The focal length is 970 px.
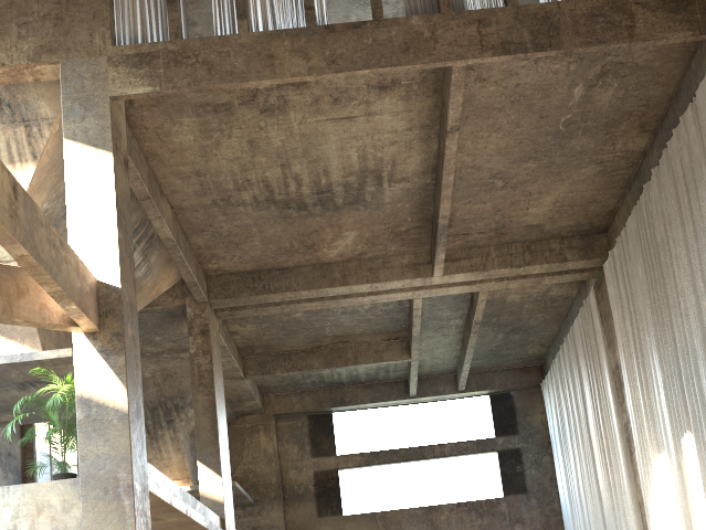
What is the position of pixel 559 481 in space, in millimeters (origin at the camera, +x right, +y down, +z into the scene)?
(5714, 5931, 26090)

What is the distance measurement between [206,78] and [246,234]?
5630 mm

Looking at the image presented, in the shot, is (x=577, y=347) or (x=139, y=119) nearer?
(x=139, y=119)

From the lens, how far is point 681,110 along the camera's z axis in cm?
1510

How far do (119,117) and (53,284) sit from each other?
143 inches

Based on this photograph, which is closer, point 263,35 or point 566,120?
point 263,35

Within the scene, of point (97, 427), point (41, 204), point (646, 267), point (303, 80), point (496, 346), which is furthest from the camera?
point (496, 346)

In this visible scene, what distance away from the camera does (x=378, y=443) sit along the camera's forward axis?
187ft

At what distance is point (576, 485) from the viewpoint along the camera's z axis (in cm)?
2367

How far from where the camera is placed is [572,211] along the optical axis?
18.8m

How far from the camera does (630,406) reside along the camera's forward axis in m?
18.4

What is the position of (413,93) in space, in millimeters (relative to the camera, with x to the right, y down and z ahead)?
(889, -2423, 14641)

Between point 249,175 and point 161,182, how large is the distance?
140cm

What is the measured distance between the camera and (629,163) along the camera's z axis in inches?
680

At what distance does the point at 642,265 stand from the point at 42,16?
33.1 ft

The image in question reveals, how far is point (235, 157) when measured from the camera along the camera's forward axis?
15806 millimetres

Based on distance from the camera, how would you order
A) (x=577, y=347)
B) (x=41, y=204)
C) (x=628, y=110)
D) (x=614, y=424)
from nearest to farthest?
(x=41, y=204) → (x=628, y=110) → (x=614, y=424) → (x=577, y=347)

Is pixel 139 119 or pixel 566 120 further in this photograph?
pixel 566 120

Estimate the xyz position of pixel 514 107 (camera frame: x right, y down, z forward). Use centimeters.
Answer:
(245, -234, 1525)

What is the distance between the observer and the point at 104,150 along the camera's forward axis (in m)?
12.7

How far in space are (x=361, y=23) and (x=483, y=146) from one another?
3762 mm

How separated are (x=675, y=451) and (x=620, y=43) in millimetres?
6655

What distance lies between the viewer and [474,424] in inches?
2219
